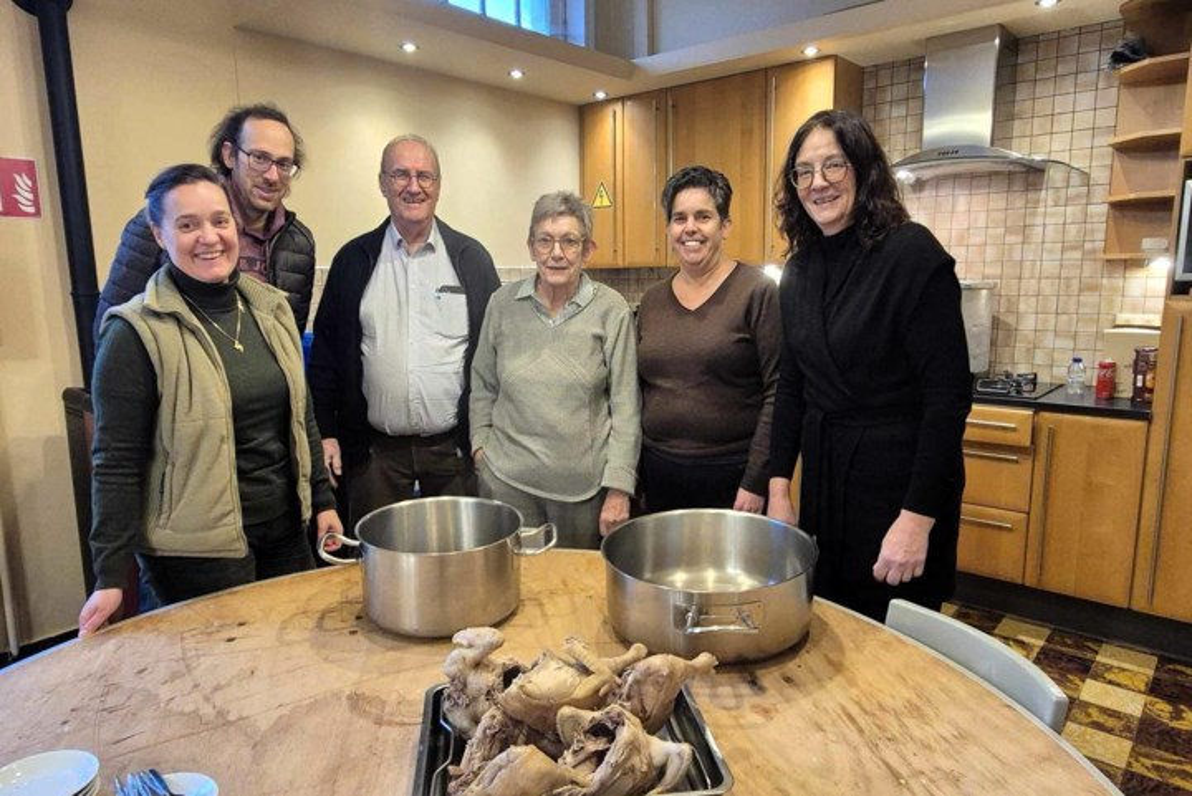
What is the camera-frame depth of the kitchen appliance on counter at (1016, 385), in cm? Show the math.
Opposite edges: (973, 384), (1059, 387)
Actual span parallel to the image plane ≈ 35.1 cm
Span in the image = √((1059 − 973)² + (387 − 384)²) = 86 px
Focal length ≈ 760 px
Depth = focal length × actual span ÷ span in the image = 760 × 35.1 ÷ 86 = 310.2 cm
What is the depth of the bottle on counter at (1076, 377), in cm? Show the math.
Opposite edges: (1078, 355), (1074, 394)
Actual span parallel to the image plane ≈ 16.2 cm
Span in the image = √((1078 − 1074)² + (394 − 355)²) = 39 px
Depth = focal length × actual span ÷ span in the image = 760 × 16.2 ÷ 39 = 315.7 cm
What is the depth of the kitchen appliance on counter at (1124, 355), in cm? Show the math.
Opposite edges: (1129, 326), (1129, 397)
Actual span parallel to the image plane ≈ 29.2 cm
Span in the image = 397 − 326 = 71 px
Depth = focal length × actual span ÷ span in the image = 760 × 29.2 ÷ 71 = 312.6 cm
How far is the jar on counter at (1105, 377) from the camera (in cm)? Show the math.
Opposite edges: (1105, 358), (1105, 400)
Actual span parallel to the image plane ≈ 16.2 cm
Span in the image = 400 − 358 = 42 px
Depth = focal length × actual span ÷ span in the image = 760 × 16.2 ÷ 42 = 293.1 cm
